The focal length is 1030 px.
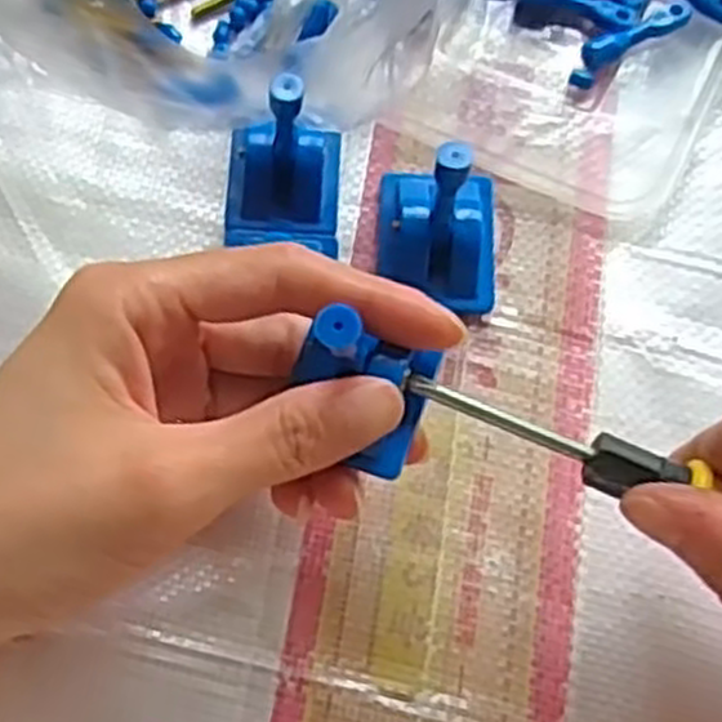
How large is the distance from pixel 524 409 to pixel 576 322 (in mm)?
31

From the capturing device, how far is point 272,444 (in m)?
0.230

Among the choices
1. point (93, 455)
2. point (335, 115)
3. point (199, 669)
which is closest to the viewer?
point (93, 455)

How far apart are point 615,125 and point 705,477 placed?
0.455 feet

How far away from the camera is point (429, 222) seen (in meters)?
0.299

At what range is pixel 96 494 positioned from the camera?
212 millimetres

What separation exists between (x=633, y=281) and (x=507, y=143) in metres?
0.058

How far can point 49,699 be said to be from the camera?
10.38 inches

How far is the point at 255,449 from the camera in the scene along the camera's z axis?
0.748 ft

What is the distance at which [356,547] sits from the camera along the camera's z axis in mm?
285

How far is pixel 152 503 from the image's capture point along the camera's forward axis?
214mm

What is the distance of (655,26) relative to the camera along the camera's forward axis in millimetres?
339

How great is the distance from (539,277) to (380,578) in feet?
0.337

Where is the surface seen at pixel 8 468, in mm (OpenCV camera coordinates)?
(-74, 23, 213)

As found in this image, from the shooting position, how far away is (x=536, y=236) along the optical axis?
0.322 metres

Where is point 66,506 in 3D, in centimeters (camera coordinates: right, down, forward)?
(-6.1, 3.0, 21.1)

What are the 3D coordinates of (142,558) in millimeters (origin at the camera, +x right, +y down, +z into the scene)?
(-47, 43, 221)

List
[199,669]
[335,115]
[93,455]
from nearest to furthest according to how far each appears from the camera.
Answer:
[93,455]
[199,669]
[335,115]

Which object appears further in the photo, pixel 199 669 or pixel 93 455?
pixel 199 669

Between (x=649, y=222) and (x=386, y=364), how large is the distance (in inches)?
4.80

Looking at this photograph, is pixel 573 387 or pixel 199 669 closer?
pixel 199 669

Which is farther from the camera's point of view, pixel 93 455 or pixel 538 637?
pixel 538 637

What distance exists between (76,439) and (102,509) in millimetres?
16
